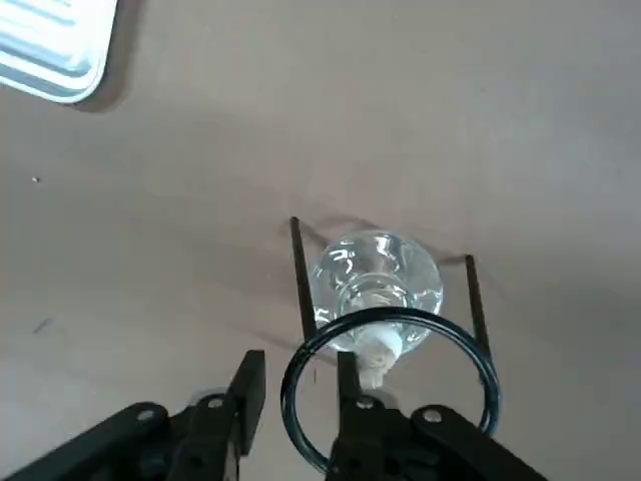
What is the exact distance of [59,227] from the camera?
0.861 ft

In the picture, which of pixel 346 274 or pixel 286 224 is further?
pixel 286 224

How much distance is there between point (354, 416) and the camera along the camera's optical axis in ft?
0.335

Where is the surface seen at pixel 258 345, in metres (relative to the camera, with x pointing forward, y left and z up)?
(0.280, 0.046, -0.071)

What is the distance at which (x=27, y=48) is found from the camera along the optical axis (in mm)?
229

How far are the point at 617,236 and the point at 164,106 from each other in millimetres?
296

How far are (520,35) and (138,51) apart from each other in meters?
0.221

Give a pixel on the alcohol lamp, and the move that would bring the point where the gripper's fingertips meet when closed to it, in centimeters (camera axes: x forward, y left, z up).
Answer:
[379,285], offset (4.8, -3.8, 3.0)

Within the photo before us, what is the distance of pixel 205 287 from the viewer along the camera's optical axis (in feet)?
0.884

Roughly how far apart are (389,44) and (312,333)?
0.173 meters

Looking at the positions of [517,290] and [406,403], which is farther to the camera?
[406,403]

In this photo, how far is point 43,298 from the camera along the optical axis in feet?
0.912

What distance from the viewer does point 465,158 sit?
0.778 feet

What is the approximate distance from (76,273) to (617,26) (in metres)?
0.368

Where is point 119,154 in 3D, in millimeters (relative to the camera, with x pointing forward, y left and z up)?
(246, 129, 58)

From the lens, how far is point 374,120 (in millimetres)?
234

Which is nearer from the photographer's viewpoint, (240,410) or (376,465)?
(376,465)

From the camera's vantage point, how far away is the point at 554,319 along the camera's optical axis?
26.3 cm
